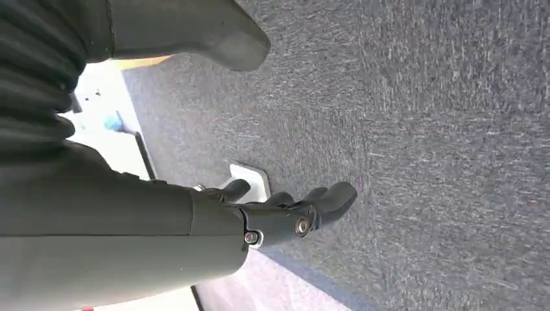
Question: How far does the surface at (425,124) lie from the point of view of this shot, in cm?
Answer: That's 64.0 centimetres.

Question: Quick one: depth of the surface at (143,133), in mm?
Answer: About 2508 millimetres from the camera.

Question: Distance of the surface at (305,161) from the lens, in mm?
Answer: Depth: 1001 millimetres.

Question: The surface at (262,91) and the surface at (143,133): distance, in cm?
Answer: approx 186.4 centimetres

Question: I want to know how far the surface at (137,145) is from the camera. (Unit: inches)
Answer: I'd estimate 114.8 inches.

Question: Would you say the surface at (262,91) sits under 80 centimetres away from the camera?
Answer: No.

